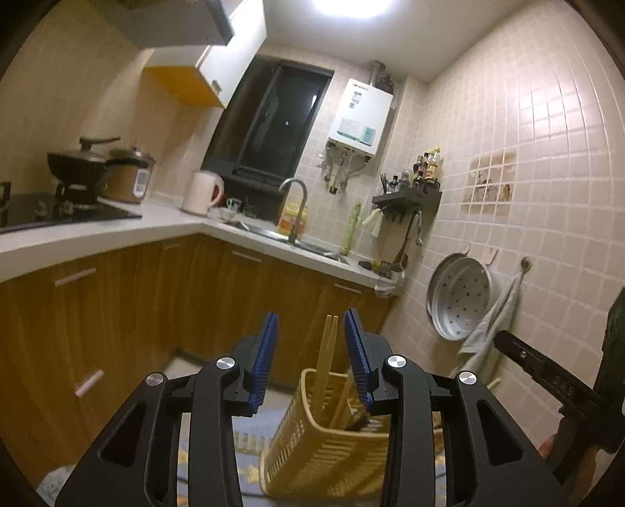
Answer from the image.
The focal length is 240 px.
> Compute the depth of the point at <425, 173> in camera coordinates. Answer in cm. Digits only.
107.4
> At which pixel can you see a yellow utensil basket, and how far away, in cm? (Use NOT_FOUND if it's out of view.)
<313, 452>, 13.6 centimeters
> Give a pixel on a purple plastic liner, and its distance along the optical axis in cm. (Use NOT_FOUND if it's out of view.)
NOT_FOUND
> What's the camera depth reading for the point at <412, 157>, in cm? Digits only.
145.8
